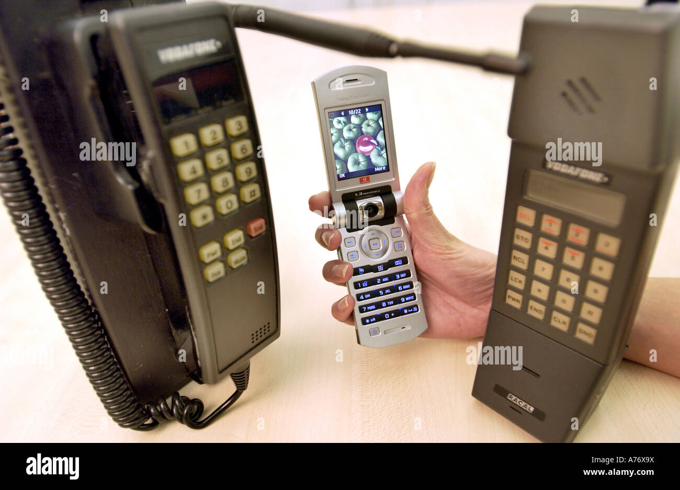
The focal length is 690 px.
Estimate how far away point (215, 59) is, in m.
0.36
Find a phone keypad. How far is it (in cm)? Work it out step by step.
Position in the image: (219, 190)
Edges: (213, 123), (226, 274)
Span in the image = √((226 − 213)² + (274 − 123)²) = 152 px
Actual span ≈ 8.2 cm
Distance = focal length × actual span / span in the image = 690 × 8.2 / 152 = 37.2 cm
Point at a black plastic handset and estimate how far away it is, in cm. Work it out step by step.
Position in the image: (204, 172)
Edges: (169, 7), (245, 360)
Span in the image = √((245 − 169)² + (360 − 7)²) = 361 px
Actual span ≈ 19.1 cm
Distance = focal length × actual span / span in the image = 690 × 19.1 / 361 = 36.5 cm
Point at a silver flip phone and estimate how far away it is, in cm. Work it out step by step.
Position in the image: (369, 204)
Edges: (346, 68), (393, 343)
Span in the image = √((393 − 346)² + (343 − 68)²) = 279 px
Actual span ≈ 19.7 cm
Distance = focal length × actual span / span in the image = 690 × 19.7 / 279 = 48.7 cm
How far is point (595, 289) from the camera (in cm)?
35.7
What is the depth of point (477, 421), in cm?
41.1
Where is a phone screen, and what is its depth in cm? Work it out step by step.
Position in the image: (197, 90)
Edges: (157, 101), (238, 79)
Span in the image = √((238 − 157)² + (101 − 79)²) = 84 px
Actual span ≈ 4.3 cm
Distance = focal length × actual span / span in the image = 690 × 4.3 / 84 = 35.3 cm
